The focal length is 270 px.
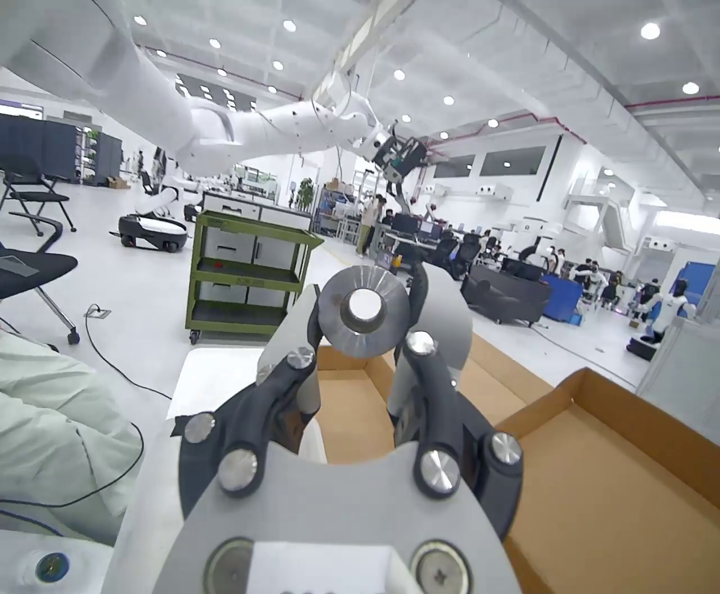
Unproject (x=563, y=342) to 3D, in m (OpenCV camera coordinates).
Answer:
(2.855, 0.740, 3.431)

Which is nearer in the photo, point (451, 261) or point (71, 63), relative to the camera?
point (71, 63)

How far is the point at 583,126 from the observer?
161.55 inches

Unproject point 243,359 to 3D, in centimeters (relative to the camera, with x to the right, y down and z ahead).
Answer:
(-24.4, 16.7, 62.1)

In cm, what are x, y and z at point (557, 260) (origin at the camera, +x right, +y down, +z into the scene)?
(320.7, -41.8, 397.5)

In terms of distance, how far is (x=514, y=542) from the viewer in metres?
0.284

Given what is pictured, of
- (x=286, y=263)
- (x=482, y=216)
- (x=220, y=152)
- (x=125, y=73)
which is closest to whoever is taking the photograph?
(x=125, y=73)

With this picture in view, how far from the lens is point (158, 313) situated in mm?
1877

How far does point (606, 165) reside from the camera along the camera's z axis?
4.961 m

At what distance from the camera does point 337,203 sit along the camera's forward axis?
651.1 cm

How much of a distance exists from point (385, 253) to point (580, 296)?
343.0cm

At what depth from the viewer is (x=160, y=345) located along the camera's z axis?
1554 mm

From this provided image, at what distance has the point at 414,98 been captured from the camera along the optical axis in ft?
18.091

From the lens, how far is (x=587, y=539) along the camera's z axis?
0.846ft

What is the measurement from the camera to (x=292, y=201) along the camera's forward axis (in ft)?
21.000

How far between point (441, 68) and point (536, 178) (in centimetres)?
308.6

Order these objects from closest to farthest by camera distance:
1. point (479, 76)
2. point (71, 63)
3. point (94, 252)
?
point (71, 63) → point (94, 252) → point (479, 76)

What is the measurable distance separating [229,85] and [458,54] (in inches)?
218.07

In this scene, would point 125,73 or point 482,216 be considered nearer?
point 125,73

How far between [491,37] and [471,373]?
435.9 cm

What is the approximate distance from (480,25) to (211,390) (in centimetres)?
451.1

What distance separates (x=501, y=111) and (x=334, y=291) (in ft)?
21.997

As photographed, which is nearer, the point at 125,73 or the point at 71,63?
the point at 71,63
